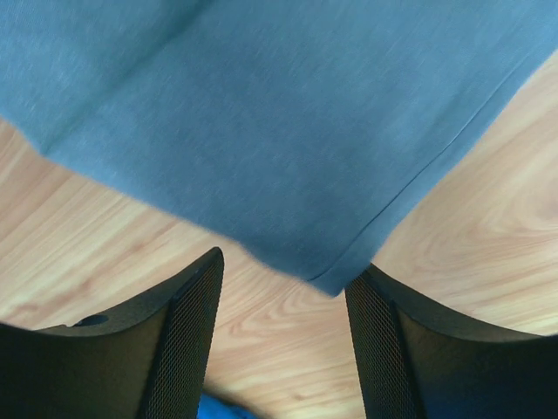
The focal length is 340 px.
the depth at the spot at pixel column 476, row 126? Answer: 129 millimetres
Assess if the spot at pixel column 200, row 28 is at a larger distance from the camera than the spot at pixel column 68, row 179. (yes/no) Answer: No
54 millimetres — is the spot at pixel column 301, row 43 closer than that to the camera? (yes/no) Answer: No
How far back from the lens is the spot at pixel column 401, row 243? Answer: 164 millimetres
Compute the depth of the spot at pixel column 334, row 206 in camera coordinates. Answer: 154 millimetres
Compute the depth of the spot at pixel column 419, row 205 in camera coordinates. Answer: 151 millimetres
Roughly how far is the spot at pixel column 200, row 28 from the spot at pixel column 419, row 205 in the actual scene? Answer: 114 millimetres
